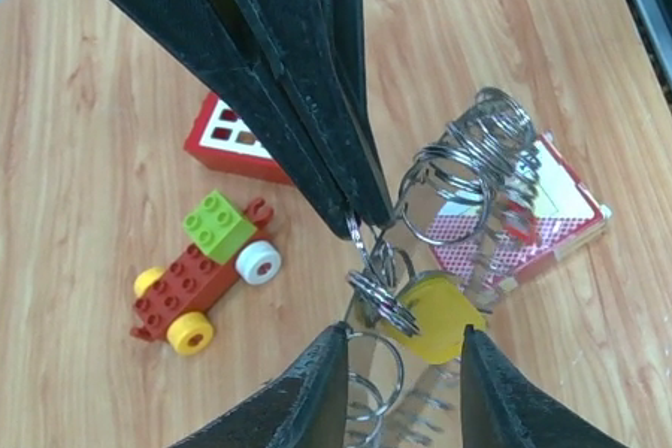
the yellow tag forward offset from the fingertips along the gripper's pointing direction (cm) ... 1.3
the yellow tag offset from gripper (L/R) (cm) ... right 0.8
